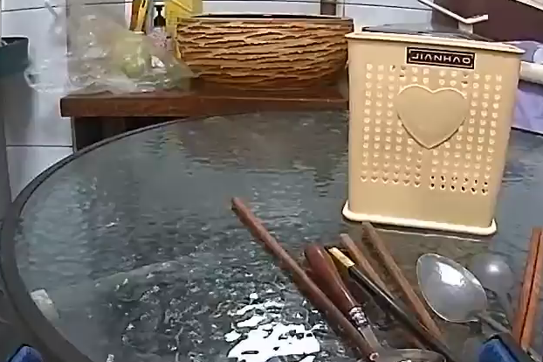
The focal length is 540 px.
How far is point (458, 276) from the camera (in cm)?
31.1
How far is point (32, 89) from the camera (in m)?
1.060
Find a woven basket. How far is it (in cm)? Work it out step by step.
Pixel: (262, 50)
Endpoints: (264, 15), (264, 87)
Apparent size = 87 - 15 = 72 px
Real size: about 14.0 cm
Distance from the camera = focal length * real size / apparent size = 540 * 14.0 / 72 = 105.0 cm
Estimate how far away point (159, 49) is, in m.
1.086
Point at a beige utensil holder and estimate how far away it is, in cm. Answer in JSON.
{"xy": [431, 101], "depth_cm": 40.1}
